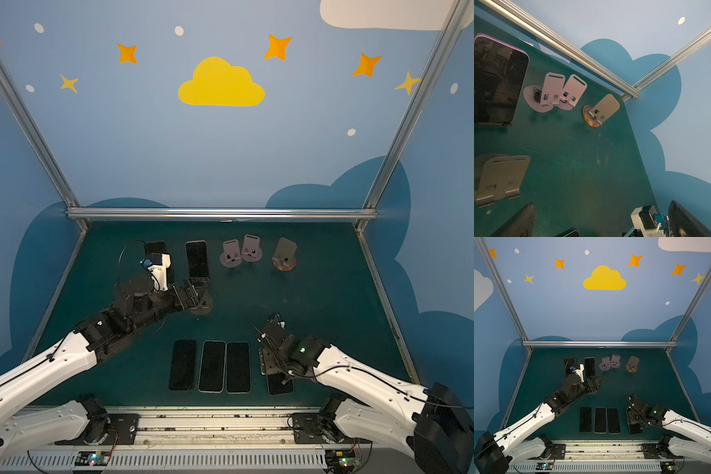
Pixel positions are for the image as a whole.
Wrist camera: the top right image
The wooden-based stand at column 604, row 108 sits 46.4 centimeters from the camera.
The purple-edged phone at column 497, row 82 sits 23.7 centimeters from the camera.
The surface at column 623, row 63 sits 63.2 centimeters from the camera.
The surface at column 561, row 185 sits 32.5 centimeters from the camera.
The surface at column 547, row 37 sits 43.7 centimeters from the camera.
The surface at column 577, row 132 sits 44.4 centimeters from the camera.
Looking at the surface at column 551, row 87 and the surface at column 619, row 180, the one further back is the surface at column 619, row 180.
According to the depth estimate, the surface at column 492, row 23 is 41.6 centimeters from the camera.
